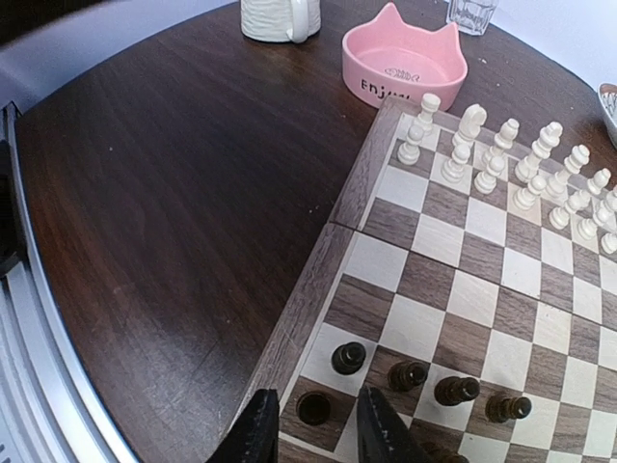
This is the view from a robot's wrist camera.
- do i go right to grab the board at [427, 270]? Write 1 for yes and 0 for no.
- 1
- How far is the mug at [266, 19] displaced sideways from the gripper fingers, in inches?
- left 2.2 in
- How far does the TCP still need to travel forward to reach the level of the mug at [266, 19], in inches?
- 12.8 in
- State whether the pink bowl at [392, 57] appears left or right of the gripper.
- right
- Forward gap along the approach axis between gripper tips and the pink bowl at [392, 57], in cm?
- 30.8 cm
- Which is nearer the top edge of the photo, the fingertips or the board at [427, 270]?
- the board at [427, 270]
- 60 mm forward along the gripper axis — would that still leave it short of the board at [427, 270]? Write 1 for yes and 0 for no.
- 1
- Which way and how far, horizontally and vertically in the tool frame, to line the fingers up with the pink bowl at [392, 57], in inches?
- right 3.4 in, then up 5.2 in
